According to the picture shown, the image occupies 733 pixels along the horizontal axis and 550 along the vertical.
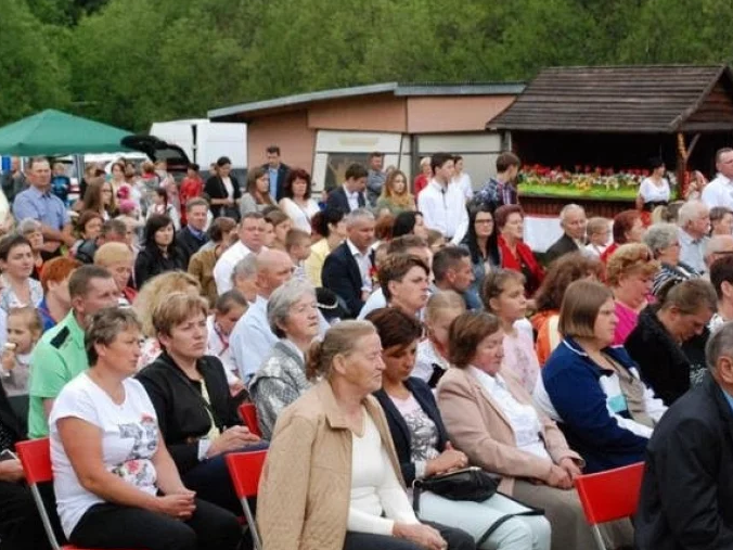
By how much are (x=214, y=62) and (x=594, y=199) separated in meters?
26.0

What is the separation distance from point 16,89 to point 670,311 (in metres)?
38.8

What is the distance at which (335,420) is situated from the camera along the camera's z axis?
5.34 metres

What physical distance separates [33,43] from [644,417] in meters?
40.0

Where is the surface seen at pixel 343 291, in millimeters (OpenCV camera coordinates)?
(-168, 117, 10311)

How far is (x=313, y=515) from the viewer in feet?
17.2

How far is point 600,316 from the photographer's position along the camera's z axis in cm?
678

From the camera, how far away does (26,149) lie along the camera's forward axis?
22570 millimetres

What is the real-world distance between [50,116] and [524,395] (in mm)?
18156

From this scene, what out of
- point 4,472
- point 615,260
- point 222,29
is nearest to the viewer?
point 4,472

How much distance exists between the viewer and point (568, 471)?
6.43 meters

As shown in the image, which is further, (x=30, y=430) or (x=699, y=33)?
(x=699, y=33)

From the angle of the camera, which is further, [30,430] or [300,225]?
[300,225]

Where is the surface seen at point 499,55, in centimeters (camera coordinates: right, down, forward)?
(288, -475, 3108)

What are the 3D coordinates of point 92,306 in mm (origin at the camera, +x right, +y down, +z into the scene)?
(-1333, 153, 6930)

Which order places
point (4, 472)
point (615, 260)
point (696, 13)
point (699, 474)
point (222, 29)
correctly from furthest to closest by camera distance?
point (222, 29) → point (696, 13) → point (615, 260) → point (4, 472) → point (699, 474)

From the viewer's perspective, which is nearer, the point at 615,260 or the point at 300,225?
the point at 615,260

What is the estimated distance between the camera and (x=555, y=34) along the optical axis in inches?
1192

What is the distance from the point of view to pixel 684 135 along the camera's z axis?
19854 mm

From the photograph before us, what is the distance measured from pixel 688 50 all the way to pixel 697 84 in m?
8.85

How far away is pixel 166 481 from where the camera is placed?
5.95 meters

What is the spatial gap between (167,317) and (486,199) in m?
8.73

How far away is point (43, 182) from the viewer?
503 inches
